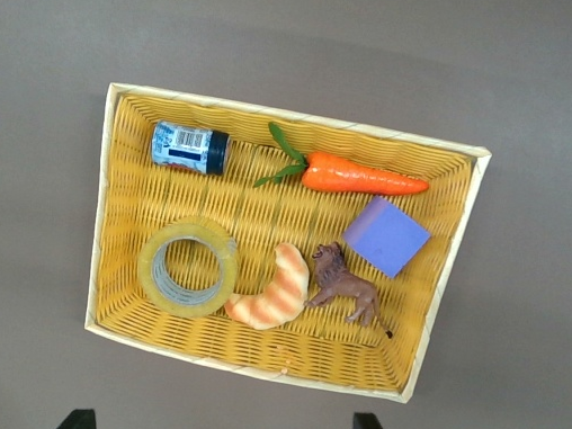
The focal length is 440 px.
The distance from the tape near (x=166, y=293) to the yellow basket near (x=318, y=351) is 8 inches.
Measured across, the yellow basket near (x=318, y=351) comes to 15 inches.
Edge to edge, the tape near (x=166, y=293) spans 4 inches.
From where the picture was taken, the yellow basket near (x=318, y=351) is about 21 inches away.
